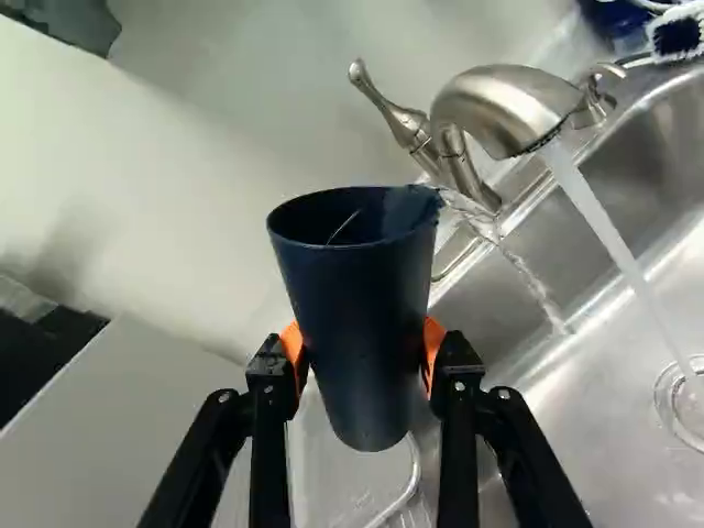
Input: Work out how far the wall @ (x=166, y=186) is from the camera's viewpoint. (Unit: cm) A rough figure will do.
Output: 40 cm
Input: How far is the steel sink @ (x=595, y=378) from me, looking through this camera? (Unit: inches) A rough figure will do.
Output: 13 in
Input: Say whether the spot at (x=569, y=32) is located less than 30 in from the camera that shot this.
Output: Yes
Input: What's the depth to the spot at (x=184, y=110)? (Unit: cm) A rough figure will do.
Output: 37 cm
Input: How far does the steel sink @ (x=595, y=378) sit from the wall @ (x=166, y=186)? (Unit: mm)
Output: 668 mm
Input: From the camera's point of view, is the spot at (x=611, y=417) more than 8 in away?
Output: Yes
